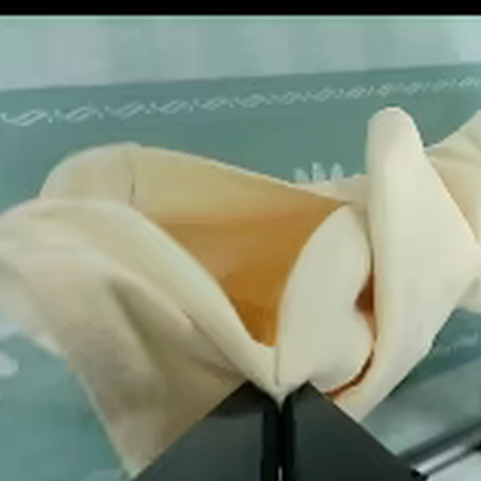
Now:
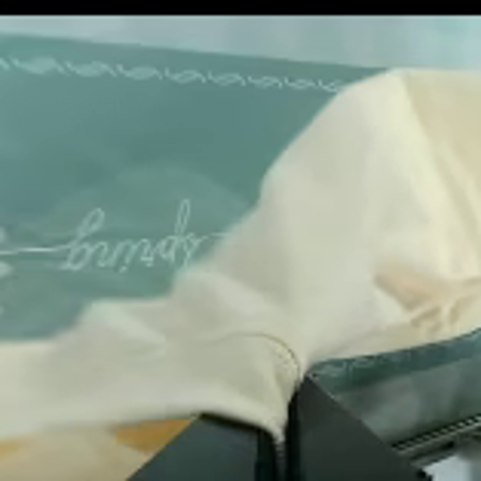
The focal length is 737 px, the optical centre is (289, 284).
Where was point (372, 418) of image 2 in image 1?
[402, 424]
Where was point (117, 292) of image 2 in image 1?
hidden
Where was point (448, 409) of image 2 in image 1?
[480, 406]
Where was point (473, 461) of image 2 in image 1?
out of view
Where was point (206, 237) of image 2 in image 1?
hidden
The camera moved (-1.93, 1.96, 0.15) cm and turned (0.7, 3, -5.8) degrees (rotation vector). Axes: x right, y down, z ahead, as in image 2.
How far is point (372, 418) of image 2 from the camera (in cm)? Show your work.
Same point in image 1: (402, 424)
Lens distortion: small
Without the rotation = (402, 424) rotated by (-0.7, -3, 5.8) degrees = (348, 441)
Shift in x = 348 - 372 = -24 px
Pixels from centre = 348 - 289 = 59 px
Depth = (focal length × move right - pixels from centre × move ahead) / shift = (737 × (-1.93) - 59 × 0.15) / (-24) = (-1422.41 - 8.85) / (-24) = -1431.26 / (-24) = 59.6 cm
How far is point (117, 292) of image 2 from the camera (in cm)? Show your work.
Same point in image 1: hidden, so can't triangulate
Depth ≈ 47.0 cm
